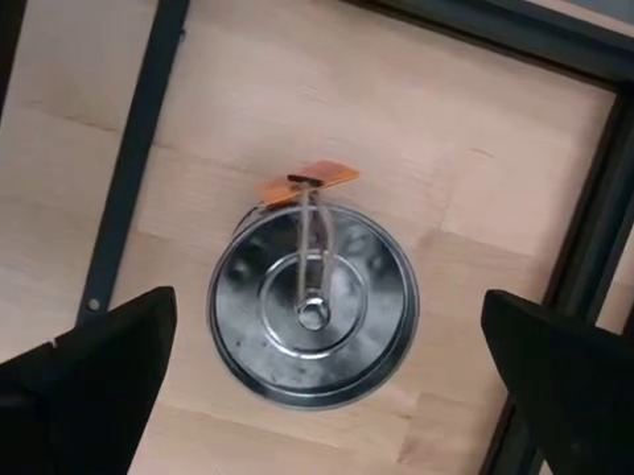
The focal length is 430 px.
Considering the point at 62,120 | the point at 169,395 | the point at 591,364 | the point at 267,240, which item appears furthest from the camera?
the point at 169,395

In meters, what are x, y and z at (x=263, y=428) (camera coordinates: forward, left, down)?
(0.252, 0.032, 0.113)

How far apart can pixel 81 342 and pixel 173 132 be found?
0.574ft

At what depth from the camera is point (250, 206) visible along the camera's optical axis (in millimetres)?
235

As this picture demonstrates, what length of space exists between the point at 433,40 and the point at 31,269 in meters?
0.254

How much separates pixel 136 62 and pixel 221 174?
2.89 inches

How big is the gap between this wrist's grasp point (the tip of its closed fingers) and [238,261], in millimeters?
55

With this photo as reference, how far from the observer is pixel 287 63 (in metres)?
0.228

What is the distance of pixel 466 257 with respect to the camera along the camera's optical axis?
0.252 meters

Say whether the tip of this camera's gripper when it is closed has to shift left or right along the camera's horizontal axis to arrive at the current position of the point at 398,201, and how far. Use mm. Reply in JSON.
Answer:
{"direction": "right", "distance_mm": 41}

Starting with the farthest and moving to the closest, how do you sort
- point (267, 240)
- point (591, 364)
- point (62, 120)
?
point (62, 120)
point (267, 240)
point (591, 364)

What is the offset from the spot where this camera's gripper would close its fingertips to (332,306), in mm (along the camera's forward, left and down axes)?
(47, -1, 7)

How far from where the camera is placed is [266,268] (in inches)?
6.05

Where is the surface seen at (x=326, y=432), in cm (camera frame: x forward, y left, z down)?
(25.7, -0.6, 11.7)

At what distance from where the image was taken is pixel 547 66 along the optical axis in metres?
0.241

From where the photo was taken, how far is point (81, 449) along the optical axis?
66 millimetres

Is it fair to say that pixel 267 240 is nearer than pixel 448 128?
Yes

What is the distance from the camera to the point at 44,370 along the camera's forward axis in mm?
62

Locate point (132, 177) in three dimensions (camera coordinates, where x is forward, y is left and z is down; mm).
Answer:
(226, 99, -32)

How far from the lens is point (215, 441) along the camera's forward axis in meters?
0.250

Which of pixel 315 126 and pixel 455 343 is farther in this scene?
pixel 455 343

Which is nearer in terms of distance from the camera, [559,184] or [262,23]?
[262,23]

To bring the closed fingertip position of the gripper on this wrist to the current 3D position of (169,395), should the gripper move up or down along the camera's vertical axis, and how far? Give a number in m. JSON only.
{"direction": "down", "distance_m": 0.073}

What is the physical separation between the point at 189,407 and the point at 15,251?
131 millimetres

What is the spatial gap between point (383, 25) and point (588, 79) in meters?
0.118

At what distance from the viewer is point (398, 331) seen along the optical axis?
0.528 feet

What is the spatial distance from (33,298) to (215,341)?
145 millimetres
